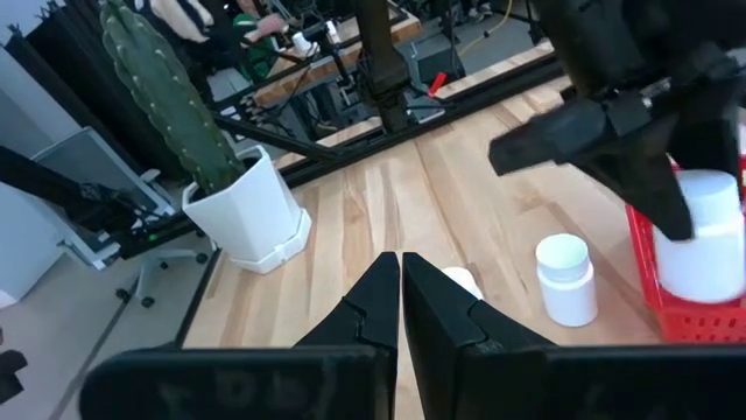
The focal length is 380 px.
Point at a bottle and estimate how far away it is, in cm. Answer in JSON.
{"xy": [701, 261], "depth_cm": 21.4}
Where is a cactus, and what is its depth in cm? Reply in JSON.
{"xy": [152, 71], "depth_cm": 41.5}
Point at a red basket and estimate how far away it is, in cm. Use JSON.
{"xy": [695, 322], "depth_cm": 22.6}
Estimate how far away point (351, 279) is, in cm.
46.1
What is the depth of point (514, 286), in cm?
35.9
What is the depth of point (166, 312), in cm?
221.9
